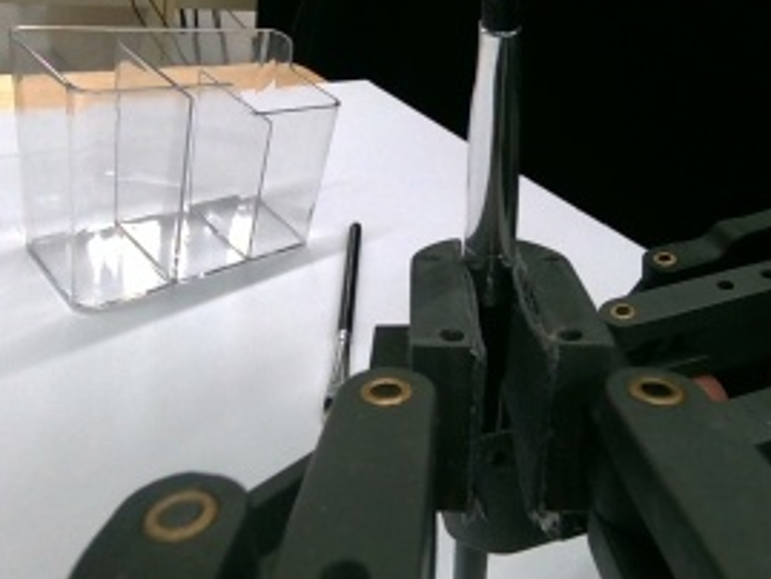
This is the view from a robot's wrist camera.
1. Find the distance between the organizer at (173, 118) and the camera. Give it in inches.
The organizer at (173, 118) is at a depth of 9.5 inches.
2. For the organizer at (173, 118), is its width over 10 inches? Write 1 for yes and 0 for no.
0
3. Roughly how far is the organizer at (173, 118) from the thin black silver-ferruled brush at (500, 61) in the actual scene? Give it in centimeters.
Between the organizer at (173, 118) and the thin black silver-ferruled brush at (500, 61), the distance is 19.0 centimeters.
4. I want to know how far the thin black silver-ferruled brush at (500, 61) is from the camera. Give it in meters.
The thin black silver-ferruled brush at (500, 61) lies at roughly 0.086 meters from the camera.
